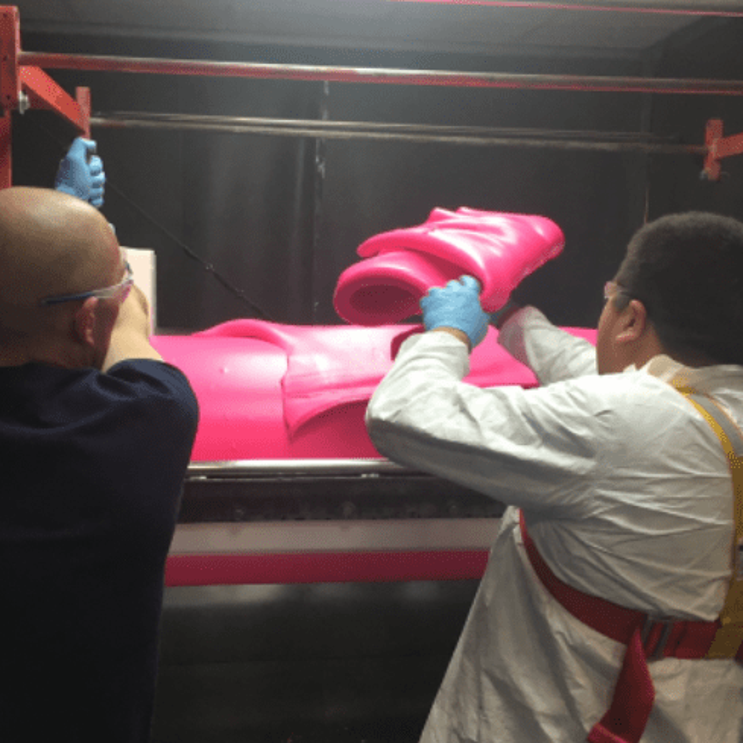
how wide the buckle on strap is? It measures about 0.04 m.
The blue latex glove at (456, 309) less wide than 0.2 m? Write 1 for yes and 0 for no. 1
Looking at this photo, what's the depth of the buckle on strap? Close to 1.61 m.
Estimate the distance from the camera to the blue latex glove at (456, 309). Roughly 1.80 m from the viewpoint.
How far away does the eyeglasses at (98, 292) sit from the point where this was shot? It's about 1.47 m away.
